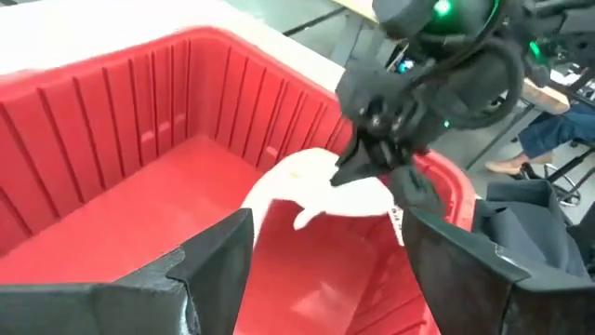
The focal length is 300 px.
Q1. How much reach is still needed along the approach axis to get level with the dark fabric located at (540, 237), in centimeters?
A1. 24.8

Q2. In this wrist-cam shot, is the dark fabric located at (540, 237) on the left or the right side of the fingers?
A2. right

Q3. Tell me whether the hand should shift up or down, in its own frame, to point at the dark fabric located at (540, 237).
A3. down

